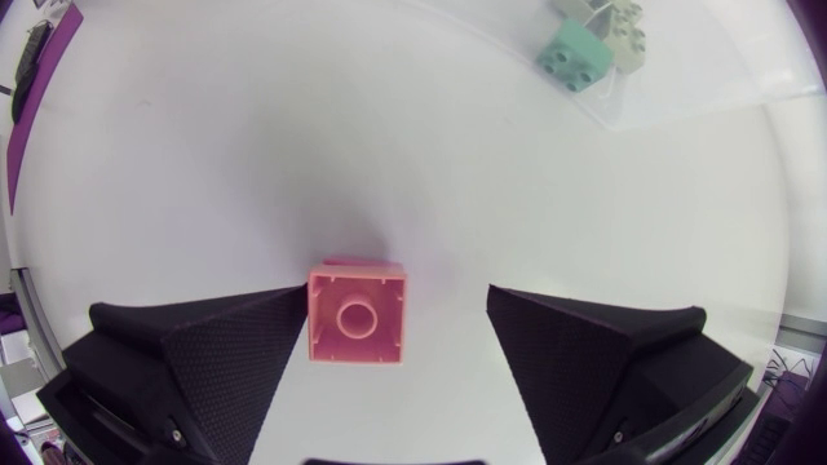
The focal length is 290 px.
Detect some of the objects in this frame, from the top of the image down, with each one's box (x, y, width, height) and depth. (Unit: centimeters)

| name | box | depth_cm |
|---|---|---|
| teal toy block | [538, 19, 76, 73] | 10.8 |
| pink toy block | [308, 257, 98, 106] | 9.7 |

